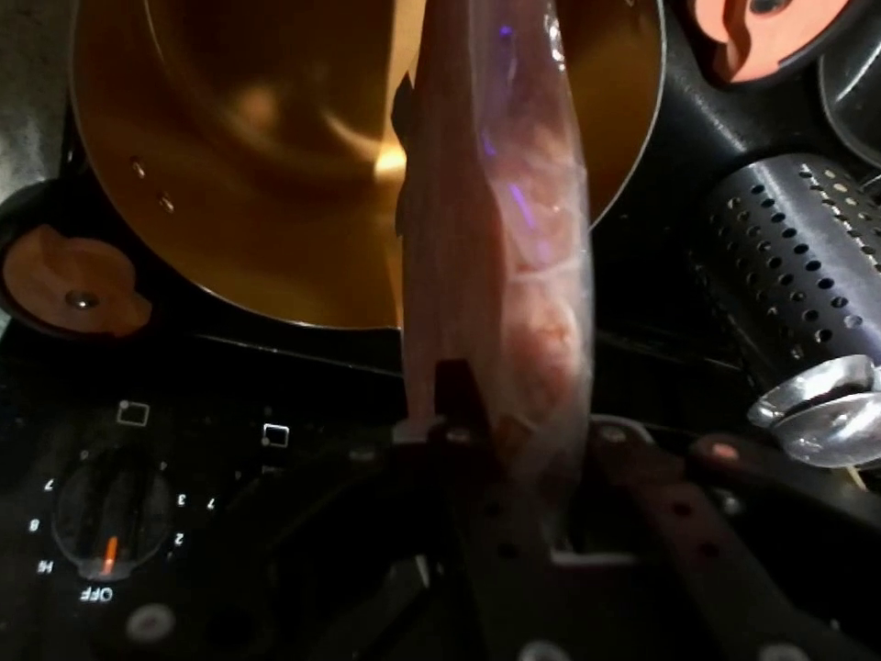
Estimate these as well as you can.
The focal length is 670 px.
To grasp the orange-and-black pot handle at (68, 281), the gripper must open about 2.1 inches.
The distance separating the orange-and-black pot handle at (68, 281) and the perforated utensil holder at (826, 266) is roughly 16.1 inches.
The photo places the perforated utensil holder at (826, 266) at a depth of 15.5 inches.
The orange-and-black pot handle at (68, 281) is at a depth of 10.8 inches.
